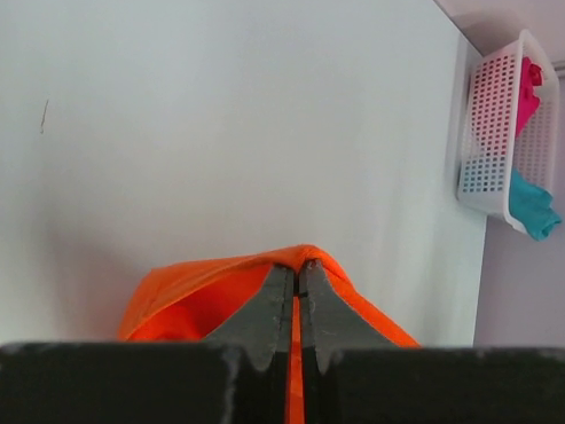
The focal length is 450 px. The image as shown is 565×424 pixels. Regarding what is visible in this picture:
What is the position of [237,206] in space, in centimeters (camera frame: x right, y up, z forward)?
(-4.5, 0.5, 46.1)

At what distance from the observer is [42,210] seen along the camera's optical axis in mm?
334

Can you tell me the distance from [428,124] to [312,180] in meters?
0.30

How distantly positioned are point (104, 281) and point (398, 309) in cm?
46.7

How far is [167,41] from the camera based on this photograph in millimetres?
398

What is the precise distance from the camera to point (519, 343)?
2.909 ft

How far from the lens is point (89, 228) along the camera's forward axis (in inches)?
14.11

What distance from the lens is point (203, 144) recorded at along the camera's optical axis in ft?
1.41

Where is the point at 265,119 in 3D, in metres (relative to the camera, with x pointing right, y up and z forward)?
(-0.018, 0.099, 0.481)

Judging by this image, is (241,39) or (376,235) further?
(376,235)

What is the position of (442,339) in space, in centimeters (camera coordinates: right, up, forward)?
(29.3, -23.3, 80.3)

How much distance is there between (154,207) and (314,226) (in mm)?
212

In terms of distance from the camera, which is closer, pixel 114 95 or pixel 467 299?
pixel 114 95

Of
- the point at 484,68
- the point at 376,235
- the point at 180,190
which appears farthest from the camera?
the point at 484,68

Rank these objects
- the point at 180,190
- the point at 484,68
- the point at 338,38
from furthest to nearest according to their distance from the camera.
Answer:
1. the point at 484,68
2. the point at 338,38
3. the point at 180,190

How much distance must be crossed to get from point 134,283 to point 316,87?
1.013ft

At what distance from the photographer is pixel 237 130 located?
1.498 ft

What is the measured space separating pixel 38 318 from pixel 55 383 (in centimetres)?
34.9

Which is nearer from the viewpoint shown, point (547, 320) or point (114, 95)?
point (114, 95)

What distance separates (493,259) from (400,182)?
1.345 feet

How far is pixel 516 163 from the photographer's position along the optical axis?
0.93 m

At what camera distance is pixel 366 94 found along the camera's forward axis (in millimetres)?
609

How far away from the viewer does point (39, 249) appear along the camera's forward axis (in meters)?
0.33
